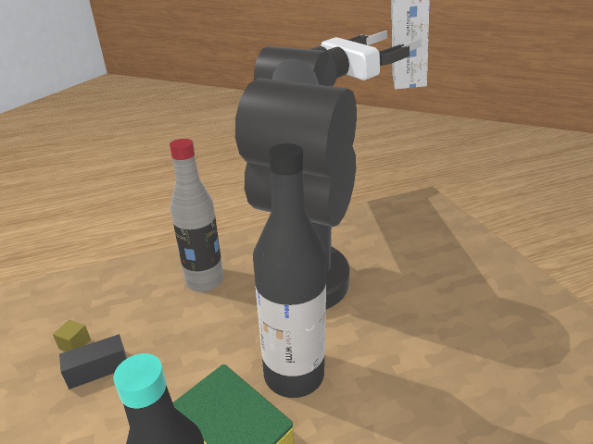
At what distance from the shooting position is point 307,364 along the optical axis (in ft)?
1.693

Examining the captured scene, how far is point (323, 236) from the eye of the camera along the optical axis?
62.9 centimetres

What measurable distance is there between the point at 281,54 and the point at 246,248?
0.356m

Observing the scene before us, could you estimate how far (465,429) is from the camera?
50.6 cm

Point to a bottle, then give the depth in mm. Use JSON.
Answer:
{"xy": [194, 221], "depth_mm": 631}

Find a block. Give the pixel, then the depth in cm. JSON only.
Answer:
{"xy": [92, 361], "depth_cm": 55.4}

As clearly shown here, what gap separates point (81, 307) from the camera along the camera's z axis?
678 millimetres

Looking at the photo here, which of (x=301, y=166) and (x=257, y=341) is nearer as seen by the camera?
(x=301, y=166)

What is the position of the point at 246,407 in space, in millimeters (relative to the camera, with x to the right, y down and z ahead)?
(-54, 198, 491)

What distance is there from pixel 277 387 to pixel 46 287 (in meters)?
0.417

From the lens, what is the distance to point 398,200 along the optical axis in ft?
2.995

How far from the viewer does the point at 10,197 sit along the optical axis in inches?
95.74

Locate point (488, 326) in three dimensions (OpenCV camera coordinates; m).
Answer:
(0.264, 0.143, 0.631)

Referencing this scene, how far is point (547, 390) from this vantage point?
54.5cm

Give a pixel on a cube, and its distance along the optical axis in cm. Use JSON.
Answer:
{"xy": [71, 336], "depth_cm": 59.4}

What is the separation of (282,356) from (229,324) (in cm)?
15.9

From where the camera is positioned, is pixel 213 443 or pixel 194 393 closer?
pixel 213 443

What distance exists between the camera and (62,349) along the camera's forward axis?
0.609m

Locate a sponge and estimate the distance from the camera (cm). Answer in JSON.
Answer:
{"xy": [233, 412], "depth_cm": 48.6}

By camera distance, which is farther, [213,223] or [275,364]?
[213,223]

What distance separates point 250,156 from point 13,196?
2372 mm
